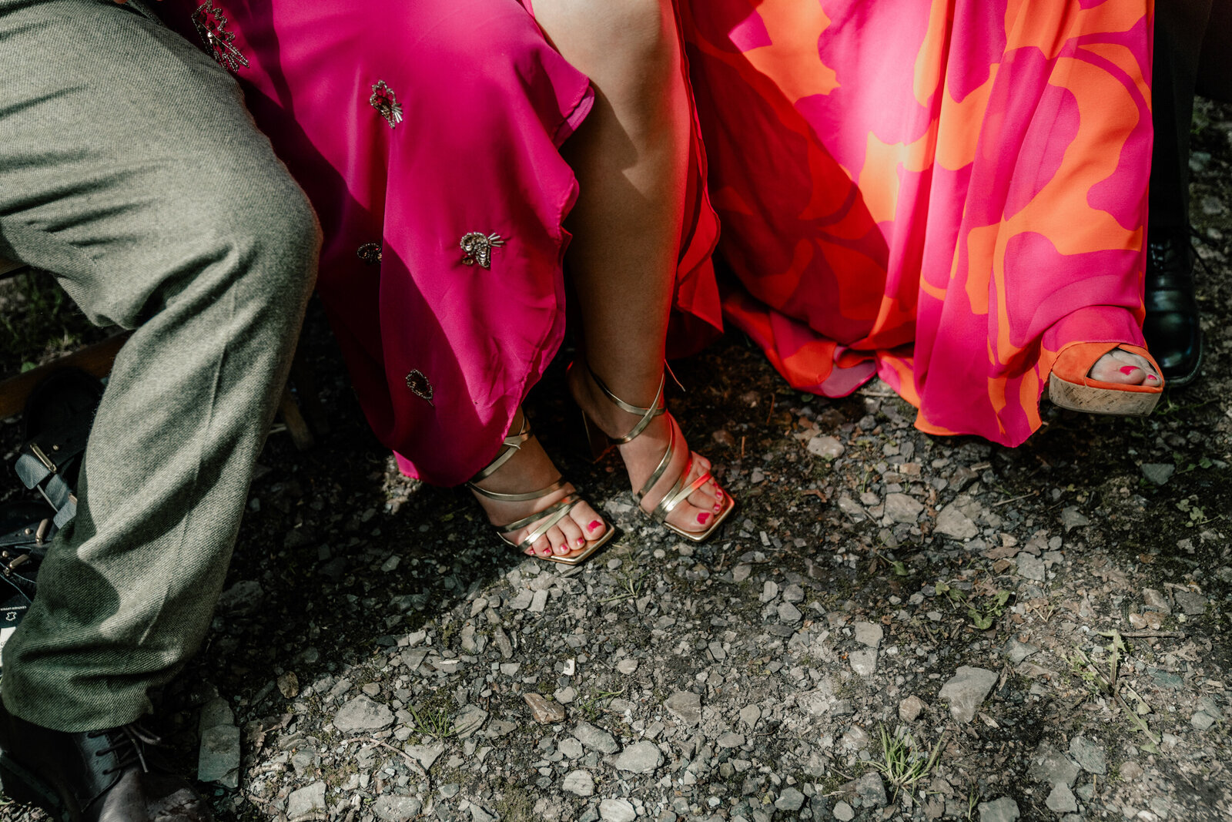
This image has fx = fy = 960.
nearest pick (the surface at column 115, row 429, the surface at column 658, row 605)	The surface at column 115, row 429.
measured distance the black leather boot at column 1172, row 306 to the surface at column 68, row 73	1158 mm.
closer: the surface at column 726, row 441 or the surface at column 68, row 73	The surface at column 68, row 73.
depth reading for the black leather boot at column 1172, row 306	1129 mm.
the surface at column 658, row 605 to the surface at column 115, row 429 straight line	538 mm.
